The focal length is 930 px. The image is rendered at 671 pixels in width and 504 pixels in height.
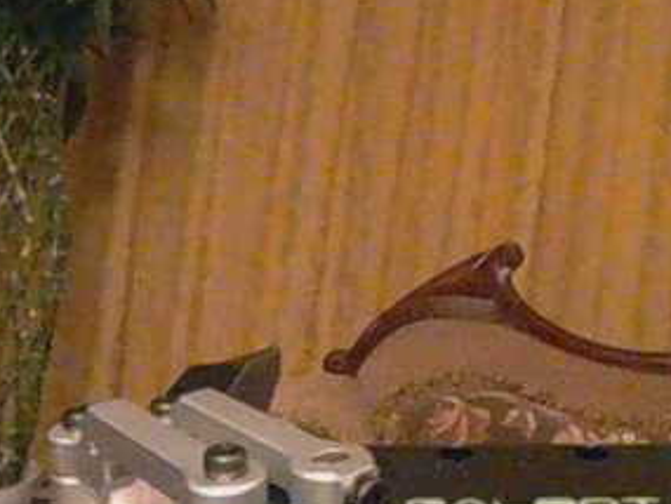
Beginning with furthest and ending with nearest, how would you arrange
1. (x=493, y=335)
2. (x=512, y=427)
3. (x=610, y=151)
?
1. (x=610, y=151)
2. (x=493, y=335)
3. (x=512, y=427)

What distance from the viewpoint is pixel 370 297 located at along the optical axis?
2.47 m

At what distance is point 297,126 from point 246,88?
171 millimetres

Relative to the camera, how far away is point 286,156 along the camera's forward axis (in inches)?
97.45

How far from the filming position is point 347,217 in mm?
2464

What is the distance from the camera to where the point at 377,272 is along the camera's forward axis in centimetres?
246.3

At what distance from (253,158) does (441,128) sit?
506mm

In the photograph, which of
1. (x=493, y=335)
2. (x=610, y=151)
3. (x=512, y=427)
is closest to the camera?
(x=512, y=427)

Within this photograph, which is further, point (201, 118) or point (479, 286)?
point (201, 118)

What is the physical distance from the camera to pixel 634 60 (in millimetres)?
2280

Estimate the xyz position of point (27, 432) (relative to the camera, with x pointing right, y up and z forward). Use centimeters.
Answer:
(-60.4, -35.1, 197.5)

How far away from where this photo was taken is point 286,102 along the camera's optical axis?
2459 millimetres

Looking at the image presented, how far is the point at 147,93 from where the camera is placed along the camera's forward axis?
251.0 cm

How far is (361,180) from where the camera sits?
2.45 meters

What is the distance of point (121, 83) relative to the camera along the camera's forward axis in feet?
8.26

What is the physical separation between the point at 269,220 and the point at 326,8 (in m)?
0.58

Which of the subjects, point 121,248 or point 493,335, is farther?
point 121,248

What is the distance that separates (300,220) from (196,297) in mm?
342

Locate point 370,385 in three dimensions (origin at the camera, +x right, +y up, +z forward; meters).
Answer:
(0.073, -0.257, 1.859)

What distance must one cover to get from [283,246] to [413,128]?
0.46 metres

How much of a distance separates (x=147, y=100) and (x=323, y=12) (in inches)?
20.61

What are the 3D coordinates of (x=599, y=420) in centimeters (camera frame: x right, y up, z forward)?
(47.0, -30.0, 164.4)

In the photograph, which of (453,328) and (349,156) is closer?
(453,328)
